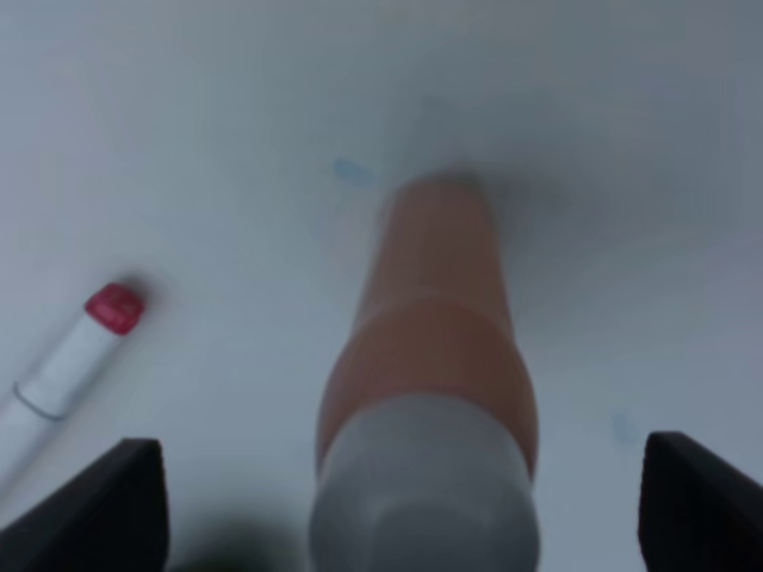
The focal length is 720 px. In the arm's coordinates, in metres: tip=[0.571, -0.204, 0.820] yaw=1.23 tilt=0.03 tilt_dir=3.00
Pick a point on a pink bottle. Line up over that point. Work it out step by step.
Pink bottle: pixel (435, 277)
Where the gripper would land: (395, 276)
Gap right in the picture ≈ 0.006 m
Gap up in the picture ≈ 0.024 m
Picture right, in the arm's axes = (cos(yaw), sin(yaw)) = (cos(1.23), sin(1.23)) = (0.334, 0.942)
Picture up, in the arm's axes = (-sin(yaw), cos(yaw)) = (-0.942, 0.334)
Move = gap right * picture right + gap up * picture up = 0.006 * (0.334, 0.942) + 0.024 * (-0.942, 0.334) = (-0.021, 0.014) m
Goal = tip + move = (0.571, -0.204) + (-0.021, 0.014) = (0.550, -0.190) m
Distance to move = sqrt((-0.021)^2 + 0.014^2) = 0.025 m
Lined up to begin with (within 0.02 m)? 0.025 >= 0.02, so no
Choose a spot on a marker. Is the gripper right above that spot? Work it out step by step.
Marker: pixel (41, 399)
Where the gripper would land: (395, 276)
Gap right in the picture ≈ -0.109 m
Gap up in the picture ≈ -0.037 m
Picture right, in the arm's axes = (cos(yaw), sin(yaw)) = (cos(1.23), sin(1.23)) = (0.334, 0.942)
Picture up, in the arm's axes = (-sin(yaw), cos(yaw)) = (-0.942, 0.334)
Move = gap right * picture right + gap up * picture up = -0.109 * (0.334, 0.942) + (-0.037) * (-0.942, 0.334) = (-0.002, -0.115) m
Goal = tip + move = (0.571, -0.204) + (-0.002, -0.115) = (0.569, -0.319) m
Distance to move = sqrt((-0.002)^2 + (-0.115)^2) = 0.115 m
Lined up (within 0.02 m)? 0.115 >= 0.02, so no
